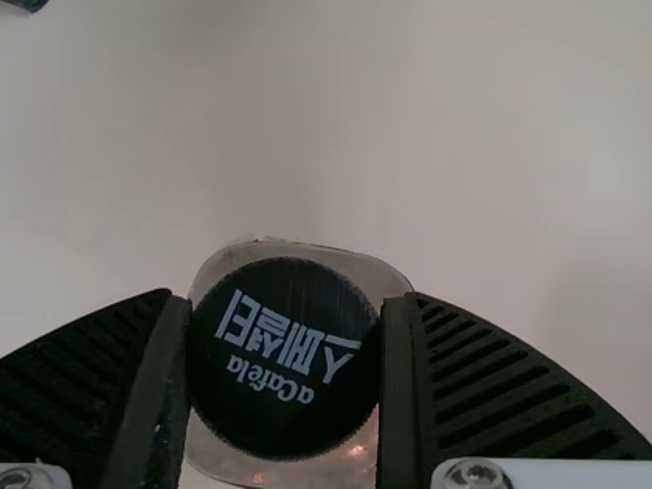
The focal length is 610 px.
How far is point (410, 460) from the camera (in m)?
0.081
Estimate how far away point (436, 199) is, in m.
0.344
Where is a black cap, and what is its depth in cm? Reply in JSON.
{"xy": [283, 353], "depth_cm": 11.4}
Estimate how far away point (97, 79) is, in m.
0.372
